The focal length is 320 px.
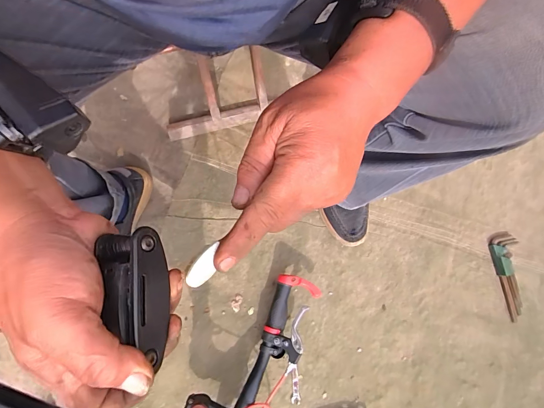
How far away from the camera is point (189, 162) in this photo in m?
0.716

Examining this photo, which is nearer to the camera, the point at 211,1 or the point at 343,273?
the point at 211,1

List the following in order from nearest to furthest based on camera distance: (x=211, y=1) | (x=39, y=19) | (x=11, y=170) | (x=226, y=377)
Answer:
(x=11, y=170) < (x=211, y=1) < (x=39, y=19) < (x=226, y=377)

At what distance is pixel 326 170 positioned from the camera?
197 mm

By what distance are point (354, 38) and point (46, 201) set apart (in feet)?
0.758

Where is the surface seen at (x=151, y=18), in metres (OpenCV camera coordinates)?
(-0.105, -0.162, 0.282)

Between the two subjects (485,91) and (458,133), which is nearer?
(485,91)

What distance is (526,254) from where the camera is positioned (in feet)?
2.165

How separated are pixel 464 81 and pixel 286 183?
0.211 m

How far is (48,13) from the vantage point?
0.291 metres

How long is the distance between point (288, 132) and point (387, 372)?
2.021 feet

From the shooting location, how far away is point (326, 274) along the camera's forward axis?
2.192 feet

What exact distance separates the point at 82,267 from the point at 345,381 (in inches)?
23.79

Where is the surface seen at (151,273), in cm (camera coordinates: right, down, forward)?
(-7.4, 4.3, 19.6)

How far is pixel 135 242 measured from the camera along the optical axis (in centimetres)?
19.1

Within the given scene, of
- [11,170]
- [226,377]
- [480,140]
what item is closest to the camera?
[11,170]

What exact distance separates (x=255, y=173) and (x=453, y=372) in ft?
2.133

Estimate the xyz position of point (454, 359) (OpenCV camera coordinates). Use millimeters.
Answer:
(365, 310, 618)

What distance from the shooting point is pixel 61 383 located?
0.587ft

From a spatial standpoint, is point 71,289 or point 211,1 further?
point 211,1

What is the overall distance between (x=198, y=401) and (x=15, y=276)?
1.680 feet

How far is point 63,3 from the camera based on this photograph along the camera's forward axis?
29.7 centimetres

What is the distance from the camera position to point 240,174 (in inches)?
8.44
